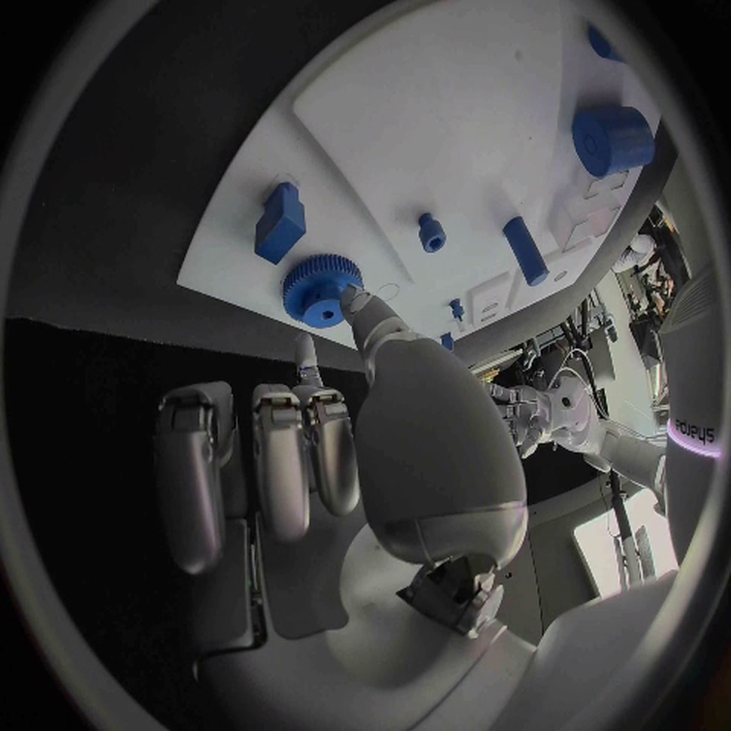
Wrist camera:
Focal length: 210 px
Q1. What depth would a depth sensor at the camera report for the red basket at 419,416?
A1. I don't see a red basket.

Q2. What is the distance between the camera and the small blue block at 279,224?
A2. Maybe 6.9cm.

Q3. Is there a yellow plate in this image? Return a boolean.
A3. false

